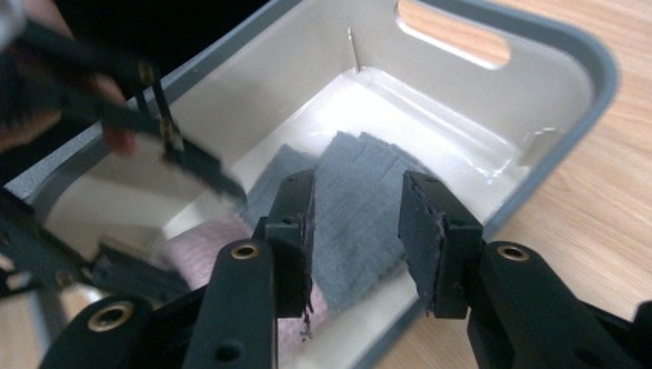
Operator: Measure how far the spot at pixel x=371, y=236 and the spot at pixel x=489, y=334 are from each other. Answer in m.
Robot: 0.130 meters
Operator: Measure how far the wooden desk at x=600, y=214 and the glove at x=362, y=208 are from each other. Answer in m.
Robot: 0.139 meters
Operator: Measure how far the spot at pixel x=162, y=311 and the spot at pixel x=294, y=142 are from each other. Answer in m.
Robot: 0.215 meters
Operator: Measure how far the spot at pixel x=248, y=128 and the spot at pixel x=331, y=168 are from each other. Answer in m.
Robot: 0.084 meters
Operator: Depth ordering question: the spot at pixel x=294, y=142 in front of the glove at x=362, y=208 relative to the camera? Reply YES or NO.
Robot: NO
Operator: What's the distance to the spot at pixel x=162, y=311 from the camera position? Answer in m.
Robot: 0.063 meters
